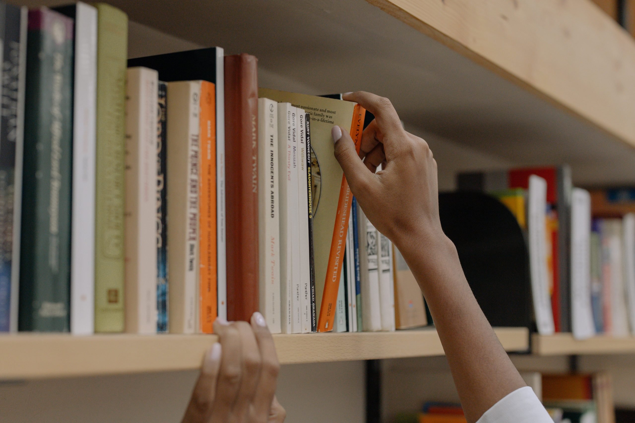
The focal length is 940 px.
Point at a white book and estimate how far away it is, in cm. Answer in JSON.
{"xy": [17, 165], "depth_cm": 60.3}
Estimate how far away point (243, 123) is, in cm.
73.4
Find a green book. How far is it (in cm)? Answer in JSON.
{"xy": [109, 168], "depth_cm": 64.4}
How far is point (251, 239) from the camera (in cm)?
73.0
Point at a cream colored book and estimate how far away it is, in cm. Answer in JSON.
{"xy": [141, 200], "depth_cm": 65.6}
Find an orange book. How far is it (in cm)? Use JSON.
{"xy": [206, 210], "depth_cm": 70.0}
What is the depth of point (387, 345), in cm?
86.0
